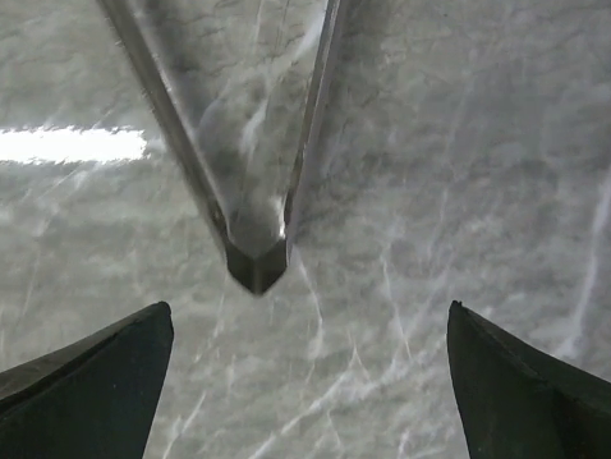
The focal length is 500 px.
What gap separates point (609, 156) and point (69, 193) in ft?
0.67

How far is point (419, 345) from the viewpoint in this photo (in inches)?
9.21

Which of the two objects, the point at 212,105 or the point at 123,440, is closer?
the point at 123,440

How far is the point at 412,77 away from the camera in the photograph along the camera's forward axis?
0.17 metres

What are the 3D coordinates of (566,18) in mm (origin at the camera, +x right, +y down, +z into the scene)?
(87, -70, 165)

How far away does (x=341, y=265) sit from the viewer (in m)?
0.21

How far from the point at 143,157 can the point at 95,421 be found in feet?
0.35

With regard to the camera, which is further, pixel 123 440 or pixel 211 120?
pixel 211 120

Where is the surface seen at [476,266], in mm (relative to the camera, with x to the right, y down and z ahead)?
(73, 16, 213)

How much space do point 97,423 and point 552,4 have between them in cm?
17.8

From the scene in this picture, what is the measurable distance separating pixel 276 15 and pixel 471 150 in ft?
0.28

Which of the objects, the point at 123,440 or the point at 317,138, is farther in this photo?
the point at 317,138

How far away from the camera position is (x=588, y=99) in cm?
17.9

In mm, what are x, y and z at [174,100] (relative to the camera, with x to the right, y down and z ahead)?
(-44, -44, 175)

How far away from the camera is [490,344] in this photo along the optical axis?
0.353 ft

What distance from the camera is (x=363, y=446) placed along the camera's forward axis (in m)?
0.27

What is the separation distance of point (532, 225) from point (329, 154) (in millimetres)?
91

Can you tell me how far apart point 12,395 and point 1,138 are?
0.13 metres

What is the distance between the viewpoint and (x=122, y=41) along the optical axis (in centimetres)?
16.5

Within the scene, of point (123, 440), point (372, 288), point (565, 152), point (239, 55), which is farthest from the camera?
point (372, 288)

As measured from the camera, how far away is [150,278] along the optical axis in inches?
8.24

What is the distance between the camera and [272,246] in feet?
0.67

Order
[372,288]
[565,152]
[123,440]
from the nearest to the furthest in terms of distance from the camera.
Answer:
[123,440]
[565,152]
[372,288]
